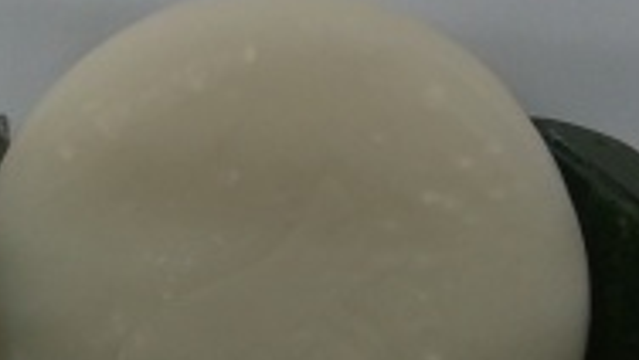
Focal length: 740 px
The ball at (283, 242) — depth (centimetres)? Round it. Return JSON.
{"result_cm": 7}

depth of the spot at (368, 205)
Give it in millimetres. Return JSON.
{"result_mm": 74}

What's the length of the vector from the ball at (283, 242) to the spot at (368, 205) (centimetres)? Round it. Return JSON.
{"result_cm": 1}

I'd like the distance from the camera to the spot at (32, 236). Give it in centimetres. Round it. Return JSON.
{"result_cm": 7}

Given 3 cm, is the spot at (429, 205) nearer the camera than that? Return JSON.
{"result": false}

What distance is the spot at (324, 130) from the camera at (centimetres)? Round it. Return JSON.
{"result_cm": 7}

